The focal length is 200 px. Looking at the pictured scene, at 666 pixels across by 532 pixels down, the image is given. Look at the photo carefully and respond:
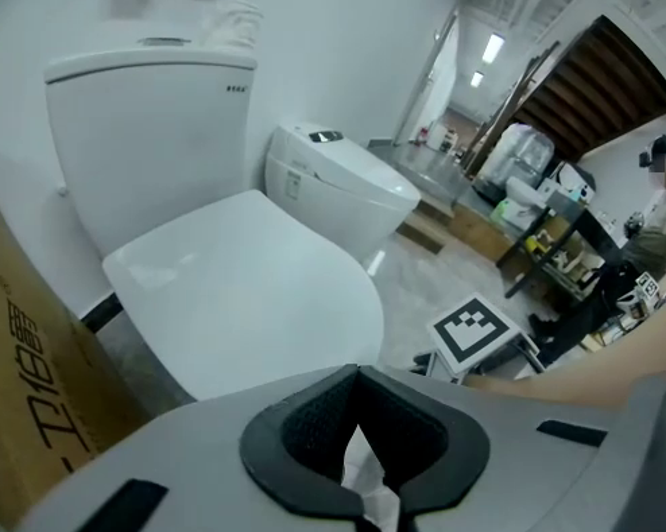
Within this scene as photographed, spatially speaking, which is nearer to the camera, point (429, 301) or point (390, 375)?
point (390, 375)

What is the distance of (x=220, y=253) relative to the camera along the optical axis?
315mm

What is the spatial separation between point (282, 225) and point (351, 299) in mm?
204

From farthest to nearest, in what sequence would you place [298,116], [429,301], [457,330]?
[429,301], [298,116], [457,330]

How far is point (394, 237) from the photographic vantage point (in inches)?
53.87

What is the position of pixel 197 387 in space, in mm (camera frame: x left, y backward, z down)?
(156, -192, 136)

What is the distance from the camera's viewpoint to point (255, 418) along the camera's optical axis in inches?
2.27

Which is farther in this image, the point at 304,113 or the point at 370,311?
the point at 304,113

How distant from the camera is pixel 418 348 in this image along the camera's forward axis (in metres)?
0.803

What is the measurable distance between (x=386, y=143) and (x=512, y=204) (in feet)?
5.425

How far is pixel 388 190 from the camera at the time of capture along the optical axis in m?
0.674

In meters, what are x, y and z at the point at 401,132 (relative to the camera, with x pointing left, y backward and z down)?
(-0.935, -2.498, -1.911)

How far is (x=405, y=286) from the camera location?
3.476 ft

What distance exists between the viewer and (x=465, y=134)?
11.544ft

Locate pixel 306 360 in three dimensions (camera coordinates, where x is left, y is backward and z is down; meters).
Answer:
(0.036, -0.255, 0.124)

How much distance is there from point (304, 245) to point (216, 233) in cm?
16.1

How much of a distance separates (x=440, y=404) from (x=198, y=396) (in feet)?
0.810

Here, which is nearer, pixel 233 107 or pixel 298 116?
pixel 233 107

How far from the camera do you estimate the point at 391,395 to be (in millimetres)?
74

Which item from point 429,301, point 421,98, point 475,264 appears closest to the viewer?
point 429,301

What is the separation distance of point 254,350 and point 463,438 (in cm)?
25.1

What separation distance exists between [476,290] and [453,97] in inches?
182.14

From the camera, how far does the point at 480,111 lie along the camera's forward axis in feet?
10.173
